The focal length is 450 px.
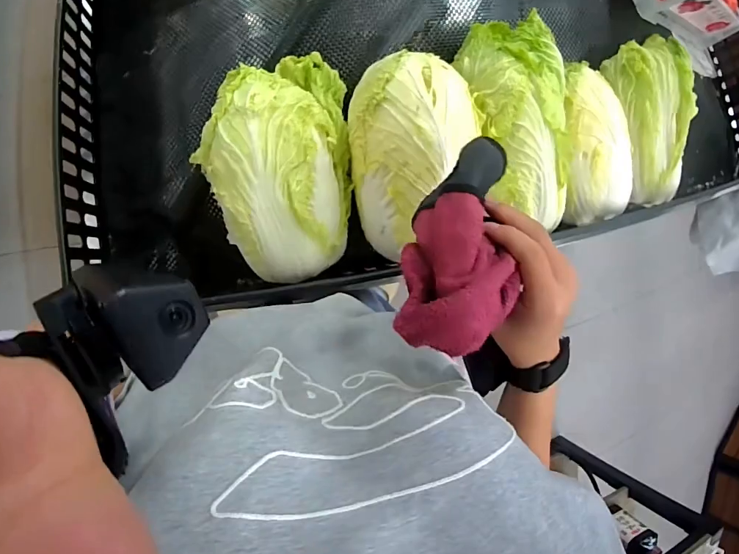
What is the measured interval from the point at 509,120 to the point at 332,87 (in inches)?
8.06

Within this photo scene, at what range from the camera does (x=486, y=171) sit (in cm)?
33.3

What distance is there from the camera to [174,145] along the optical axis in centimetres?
51.5

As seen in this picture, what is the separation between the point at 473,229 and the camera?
289mm

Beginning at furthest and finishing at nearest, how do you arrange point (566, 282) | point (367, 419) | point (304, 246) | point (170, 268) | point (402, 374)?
point (170, 268), point (304, 246), point (402, 374), point (566, 282), point (367, 419)

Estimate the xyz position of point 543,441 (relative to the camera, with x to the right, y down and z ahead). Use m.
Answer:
(0.165, 0.159, 0.382)

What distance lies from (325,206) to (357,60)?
19.2 cm

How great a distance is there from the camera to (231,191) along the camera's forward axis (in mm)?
426

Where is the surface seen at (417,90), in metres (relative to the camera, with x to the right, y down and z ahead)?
(0.050, -0.176, 0.403)

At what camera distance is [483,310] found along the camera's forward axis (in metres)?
0.254

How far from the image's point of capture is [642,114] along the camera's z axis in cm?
51.8

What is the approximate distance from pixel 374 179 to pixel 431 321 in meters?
0.234

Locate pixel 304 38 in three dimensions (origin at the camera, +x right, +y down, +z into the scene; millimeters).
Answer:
(-72, -281, 476)

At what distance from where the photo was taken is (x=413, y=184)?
0.439m

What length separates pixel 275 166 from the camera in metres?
0.422

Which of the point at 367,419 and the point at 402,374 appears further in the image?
the point at 402,374

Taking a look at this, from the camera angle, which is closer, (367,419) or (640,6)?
(367,419)

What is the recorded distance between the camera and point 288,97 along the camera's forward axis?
419 millimetres

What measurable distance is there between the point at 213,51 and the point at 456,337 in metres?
0.464

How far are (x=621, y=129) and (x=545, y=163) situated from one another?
15.6cm

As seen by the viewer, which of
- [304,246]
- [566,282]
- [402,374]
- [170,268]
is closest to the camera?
[566,282]

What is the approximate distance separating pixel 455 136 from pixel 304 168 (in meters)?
0.154
